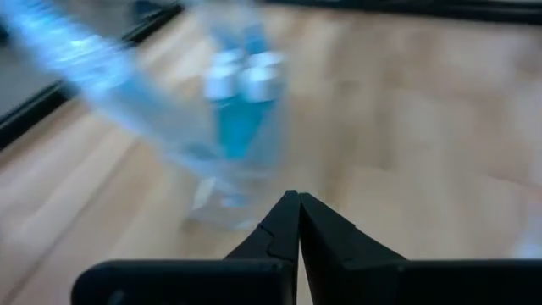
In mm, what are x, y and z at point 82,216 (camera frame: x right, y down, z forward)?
(-193, 62, 274)

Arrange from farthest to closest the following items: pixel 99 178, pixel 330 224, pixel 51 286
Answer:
pixel 99 178
pixel 51 286
pixel 330 224

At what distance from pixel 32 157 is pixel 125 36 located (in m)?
0.270

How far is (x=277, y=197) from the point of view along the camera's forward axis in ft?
0.890

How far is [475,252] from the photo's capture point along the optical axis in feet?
0.796

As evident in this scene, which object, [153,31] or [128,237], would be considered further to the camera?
[153,31]

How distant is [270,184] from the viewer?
0.923 ft

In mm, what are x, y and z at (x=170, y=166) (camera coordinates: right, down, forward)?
(-123, 13, 328)

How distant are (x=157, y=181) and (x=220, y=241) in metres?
0.112

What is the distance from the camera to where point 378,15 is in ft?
1.883

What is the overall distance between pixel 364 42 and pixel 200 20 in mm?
334

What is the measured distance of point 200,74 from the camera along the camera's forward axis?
42.1 centimetres

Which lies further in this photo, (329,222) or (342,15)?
(342,15)

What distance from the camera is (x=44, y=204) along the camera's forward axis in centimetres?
28.5

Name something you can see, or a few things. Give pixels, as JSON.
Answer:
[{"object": "cup", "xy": [229, 144]}]

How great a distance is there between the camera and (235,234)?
0.846ft

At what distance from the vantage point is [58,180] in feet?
1.014

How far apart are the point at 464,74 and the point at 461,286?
49.3cm
